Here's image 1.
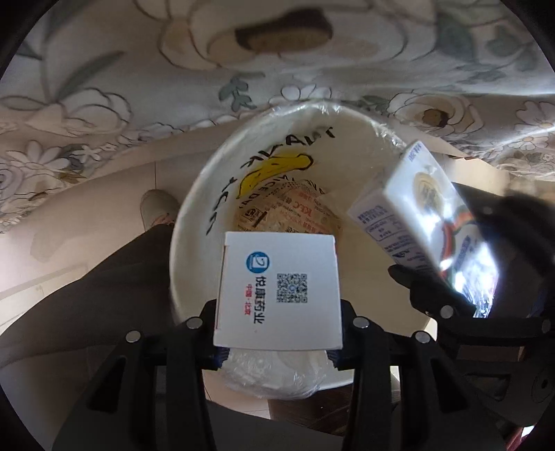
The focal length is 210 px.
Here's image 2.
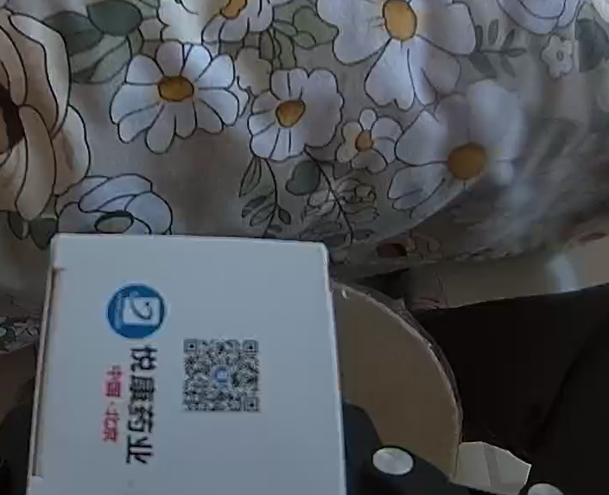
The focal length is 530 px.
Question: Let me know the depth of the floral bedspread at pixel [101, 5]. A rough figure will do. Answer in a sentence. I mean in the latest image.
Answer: The camera sees the floral bedspread at pixel [101, 5] at a depth of 18 centimetres.

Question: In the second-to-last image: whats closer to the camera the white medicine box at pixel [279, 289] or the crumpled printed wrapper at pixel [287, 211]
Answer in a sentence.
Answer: Measured from the camera, the closer of the white medicine box at pixel [279, 289] and the crumpled printed wrapper at pixel [287, 211] is the white medicine box.

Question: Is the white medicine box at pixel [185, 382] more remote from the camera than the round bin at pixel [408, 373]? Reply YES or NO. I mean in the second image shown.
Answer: NO

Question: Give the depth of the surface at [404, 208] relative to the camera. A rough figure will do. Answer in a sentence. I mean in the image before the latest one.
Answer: The surface at [404, 208] lies at roughly 8 centimetres from the camera.

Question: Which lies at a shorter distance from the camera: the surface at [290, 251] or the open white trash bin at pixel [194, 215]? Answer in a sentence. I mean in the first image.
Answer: Of the surface at [290, 251] and the open white trash bin at pixel [194, 215], the shallower in depth is the surface at [290, 251].

